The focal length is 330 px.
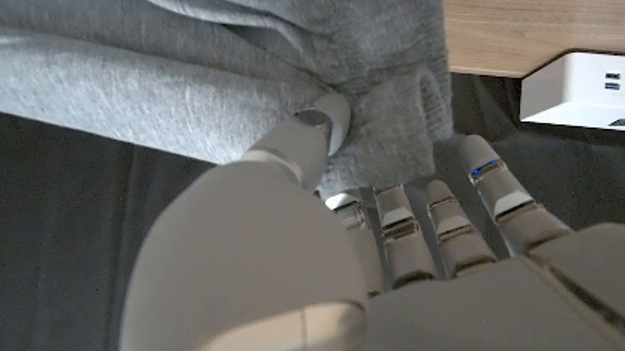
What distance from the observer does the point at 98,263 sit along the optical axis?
0.367m

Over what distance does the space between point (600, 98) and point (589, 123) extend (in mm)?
65

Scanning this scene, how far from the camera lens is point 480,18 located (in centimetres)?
28.7

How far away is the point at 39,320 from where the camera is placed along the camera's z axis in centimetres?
36.1

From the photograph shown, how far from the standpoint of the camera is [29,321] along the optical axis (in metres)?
0.361

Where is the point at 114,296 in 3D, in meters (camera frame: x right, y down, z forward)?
(-0.220, 0.124, 0.364)

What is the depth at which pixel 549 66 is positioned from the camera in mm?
341

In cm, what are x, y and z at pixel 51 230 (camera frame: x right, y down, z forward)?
(-29.1, 5.7, 37.1)

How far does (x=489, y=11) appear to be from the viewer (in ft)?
0.913

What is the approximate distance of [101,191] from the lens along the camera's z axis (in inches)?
14.83

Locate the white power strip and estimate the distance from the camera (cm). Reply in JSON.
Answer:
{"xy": [624, 89], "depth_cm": 31.3}

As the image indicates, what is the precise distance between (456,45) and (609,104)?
0.491 ft

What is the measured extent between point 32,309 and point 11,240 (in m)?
0.074

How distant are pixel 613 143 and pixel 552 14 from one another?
0.686ft

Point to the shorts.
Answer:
(137, 57)

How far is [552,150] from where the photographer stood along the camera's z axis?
383 millimetres
